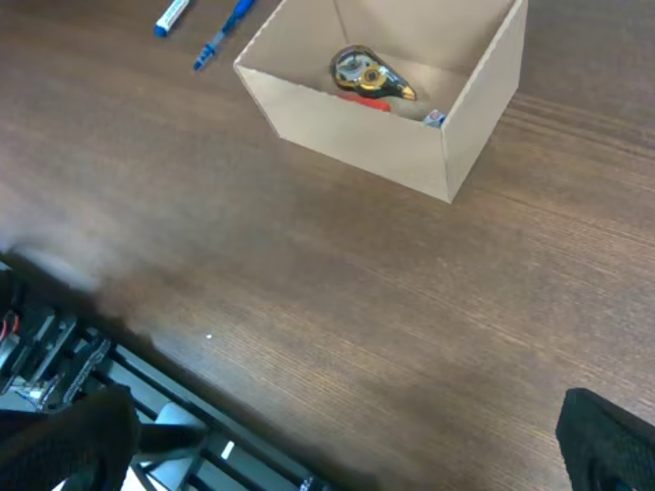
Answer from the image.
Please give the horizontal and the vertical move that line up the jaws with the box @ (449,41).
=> right by 8.8 centimetres, then up by 7.2 centimetres
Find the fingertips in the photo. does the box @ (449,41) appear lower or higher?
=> higher
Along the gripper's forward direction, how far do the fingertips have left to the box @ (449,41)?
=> roughly 36.9 centimetres
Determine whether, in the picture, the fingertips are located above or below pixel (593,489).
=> above
